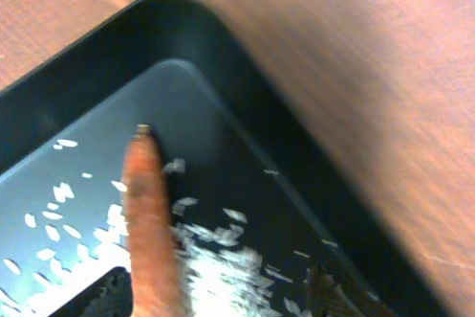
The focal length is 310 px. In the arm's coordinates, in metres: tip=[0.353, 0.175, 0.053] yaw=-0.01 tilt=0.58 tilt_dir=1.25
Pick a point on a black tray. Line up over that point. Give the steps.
Black tray: pixel (159, 70)
Going straight down, the gripper lands at: (192, 251)
Error right in the picture ≈ -0.019 m
Error up in the picture ≈ 0.091 m
Picture right, in the arm's axes = (cos(yaw), sin(yaw)) = (cos(-0.01), sin(-0.01)) = (1.000, -0.010)
Picture up, in the arm's axes = (-sin(yaw), cos(yaw)) = (0.010, 1.000)
Move = error right × picture right + error up × picture up = -0.019 × (1.000, -0.010) + 0.091 × (0.010, 1.000) = (-0.018, 0.091) m
Target = tip + move = (0.353, 0.175) + (-0.018, 0.091) = (0.335, 0.266) m
Distance to move = √((-0.018)² + 0.091²) = 0.093 m
Lined up already (within 0.02 m)? 0.093 ≥ 0.02, so no
